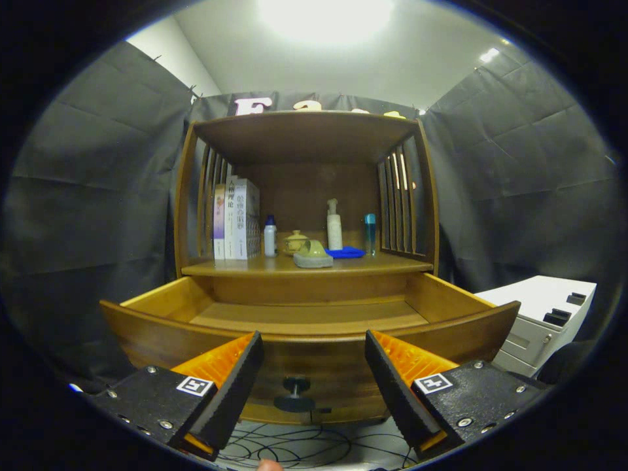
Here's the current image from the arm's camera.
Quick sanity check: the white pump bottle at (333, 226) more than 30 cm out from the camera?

yes

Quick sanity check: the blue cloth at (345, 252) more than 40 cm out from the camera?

yes

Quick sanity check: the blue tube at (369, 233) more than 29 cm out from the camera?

yes

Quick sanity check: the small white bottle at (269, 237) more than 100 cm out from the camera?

no

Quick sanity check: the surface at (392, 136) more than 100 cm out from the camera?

no

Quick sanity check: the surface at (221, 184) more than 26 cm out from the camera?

yes

